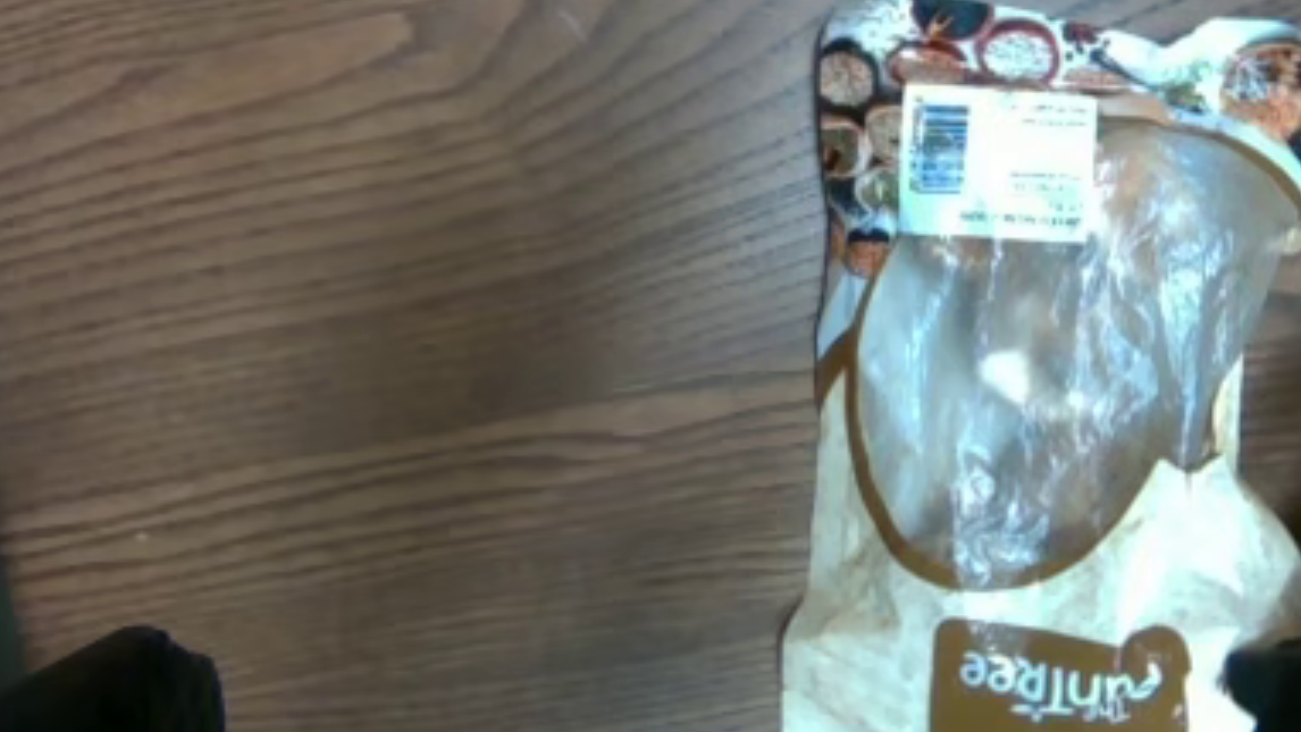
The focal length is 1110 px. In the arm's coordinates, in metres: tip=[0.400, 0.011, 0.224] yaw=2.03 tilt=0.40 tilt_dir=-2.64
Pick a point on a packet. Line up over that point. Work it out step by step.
Packet: at (1081, 171)
Where the gripper would land: (735, 379)
Gap right in the image ≈ 0.087 m
Gap up in the image ≈ 0.059 m
Image right, in the arm's axes = (cos(yaw), sin(yaw)) = (cos(2.03), sin(2.03)) = (-0.443, 0.896)
Image up, in the arm's axes = (-sin(yaw), cos(yaw)) = (-0.896, -0.443)
Move = gap right * image right + gap up * image up = 0.087 * (-0.443, 0.896) + 0.059 * (-0.896, -0.443) = (-0.091, 0.052) m
Target = tip + move = (0.400, 0.011) + (-0.091, 0.052) = (0.309, 0.063) m
Distance to move = sqrt((-0.091)^2 + 0.052^2) = 0.105 m
Already lined up (within 0.02 m)? 0.105 >= 0.02, so no
